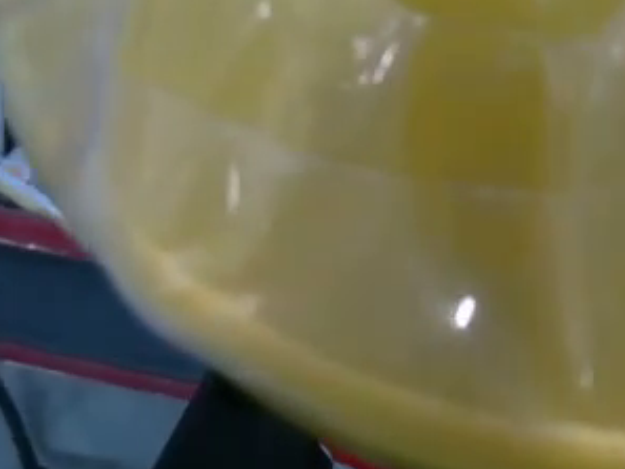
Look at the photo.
Depth estimate for the spot at (7, 343), please. (Unit: centimeters) Return JSON. -> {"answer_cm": 107}
I need the actual distance from the spot at (137, 381) to the spot at (112, 457), not the on-screen one. (Unit: centimeters) Return JSON. -> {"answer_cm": 12}
Determine whether the spot at (137, 381) is positioned at a distance of less than 50 cm from the camera. Return JSON. -> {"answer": false}
What's the straight distance from the spot at (7, 343) over to the spot at (38, 463) (centimeters)? Return JSON. -> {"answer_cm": 19}
distance camera the spot at (38, 463)
(Unit: centimeters) Return JSON. -> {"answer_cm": 110}
Compute the depth of the spot at (118, 369) in camera coordinates. (Unit: centimeters) Return JSON. -> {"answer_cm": 105}
Guess how far the spot at (112, 457) is from the lens. (Unit: centimeters) Return JSON. -> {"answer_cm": 110}
